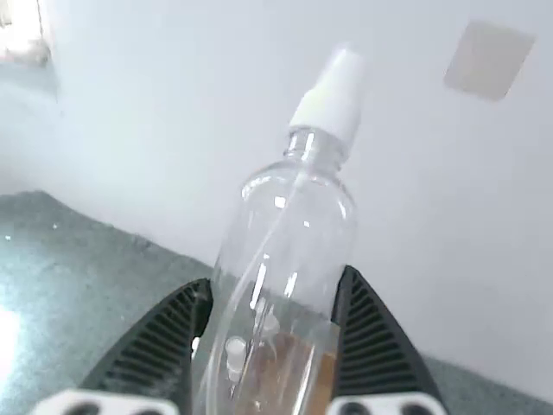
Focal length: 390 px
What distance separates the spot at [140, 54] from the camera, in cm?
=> 51.4 centimetres
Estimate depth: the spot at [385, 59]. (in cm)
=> 39.6 centimetres
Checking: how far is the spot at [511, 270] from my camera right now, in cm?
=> 44.1 centimetres
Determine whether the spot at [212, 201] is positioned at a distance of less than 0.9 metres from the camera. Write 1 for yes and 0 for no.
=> 1
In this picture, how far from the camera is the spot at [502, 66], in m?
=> 0.354 metres
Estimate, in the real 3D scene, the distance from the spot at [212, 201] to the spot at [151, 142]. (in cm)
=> 12.5 centimetres
